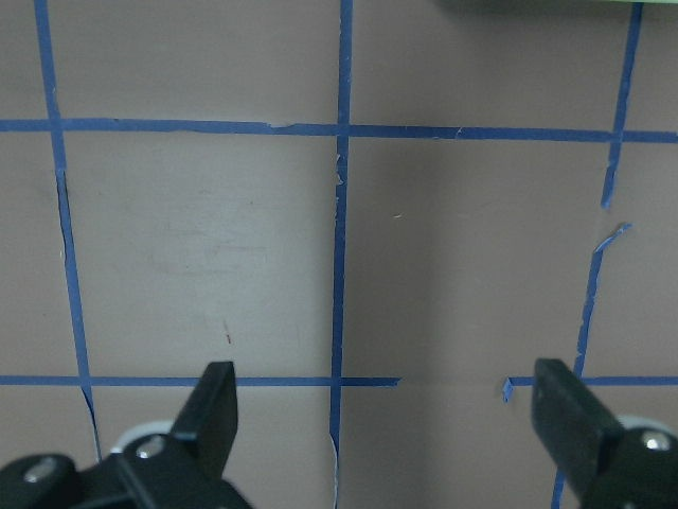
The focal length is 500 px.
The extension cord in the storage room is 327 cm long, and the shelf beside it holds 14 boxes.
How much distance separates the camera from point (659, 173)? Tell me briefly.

In camera coordinates, point (659, 173) has a depth of 0.441m.

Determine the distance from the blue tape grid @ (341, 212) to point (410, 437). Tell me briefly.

The segment joining the blue tape grid @ (341, 212) and point (410, 437) has a length of 0.241m.

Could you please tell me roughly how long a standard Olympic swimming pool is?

A standard Olympic swimming pool is 50 metres long.

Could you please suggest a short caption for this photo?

Blue tape lines on a plain surface

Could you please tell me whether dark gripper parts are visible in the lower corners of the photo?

Yes, dark gripper parts are visible in both lower corners.

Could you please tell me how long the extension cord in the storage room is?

The extension cord is 327 cm long.

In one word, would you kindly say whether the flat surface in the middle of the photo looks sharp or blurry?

Sharp

